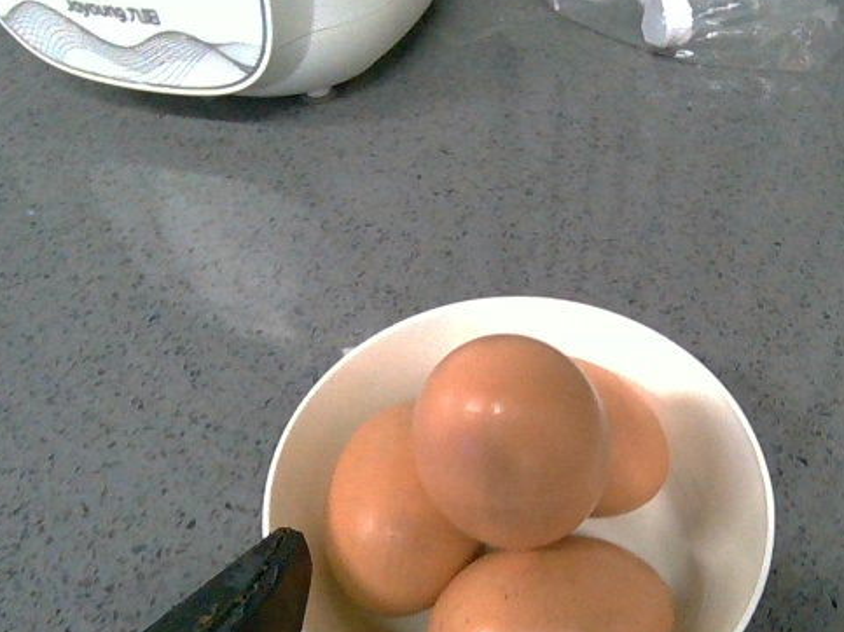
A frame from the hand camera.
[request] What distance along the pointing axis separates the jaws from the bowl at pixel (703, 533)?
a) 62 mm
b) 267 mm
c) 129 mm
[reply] a
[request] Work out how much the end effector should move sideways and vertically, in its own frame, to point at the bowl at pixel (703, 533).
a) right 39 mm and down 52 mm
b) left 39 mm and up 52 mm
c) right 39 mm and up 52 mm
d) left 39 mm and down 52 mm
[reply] a
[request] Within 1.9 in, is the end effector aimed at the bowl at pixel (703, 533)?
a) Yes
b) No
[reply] b
